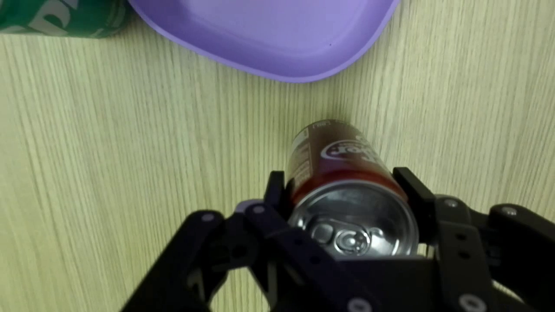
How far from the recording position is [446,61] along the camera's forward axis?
0.23m

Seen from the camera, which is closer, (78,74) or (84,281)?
(78,74)

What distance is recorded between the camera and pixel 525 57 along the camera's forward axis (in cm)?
22.2

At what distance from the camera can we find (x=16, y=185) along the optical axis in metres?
0.30

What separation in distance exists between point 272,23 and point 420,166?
160mm

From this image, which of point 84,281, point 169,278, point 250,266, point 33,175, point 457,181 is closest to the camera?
point 169,278

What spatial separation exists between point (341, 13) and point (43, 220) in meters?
0.33

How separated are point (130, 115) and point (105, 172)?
61 mm

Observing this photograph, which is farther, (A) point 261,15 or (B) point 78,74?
(B) point 78,74

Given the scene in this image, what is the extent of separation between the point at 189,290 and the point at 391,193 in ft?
0.28

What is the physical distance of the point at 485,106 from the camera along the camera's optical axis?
0.773 feet

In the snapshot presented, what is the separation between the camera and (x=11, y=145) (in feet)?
0.93

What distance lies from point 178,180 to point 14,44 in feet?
0.55

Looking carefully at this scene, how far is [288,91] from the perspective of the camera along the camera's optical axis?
0.806 feet

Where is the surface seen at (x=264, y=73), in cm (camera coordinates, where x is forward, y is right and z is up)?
(22.3, -1.1, 5.8)

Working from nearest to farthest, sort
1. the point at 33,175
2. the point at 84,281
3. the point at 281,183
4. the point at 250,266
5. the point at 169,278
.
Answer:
the point at 169,278, the point at 250,266, the point at 281,183, the point at 33,175, the point at 84,281

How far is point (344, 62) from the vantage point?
0.687 feet

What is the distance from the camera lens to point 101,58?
0.823 ft

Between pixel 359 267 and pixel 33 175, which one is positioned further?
pixel 33 175

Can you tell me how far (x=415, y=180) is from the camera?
147 millimetres

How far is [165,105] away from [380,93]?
6.70 inches

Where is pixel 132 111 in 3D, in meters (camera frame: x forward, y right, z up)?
(0.263, -0.122, 0.037)

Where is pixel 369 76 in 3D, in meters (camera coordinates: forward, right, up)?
(0.237, 0.067, 0.059)
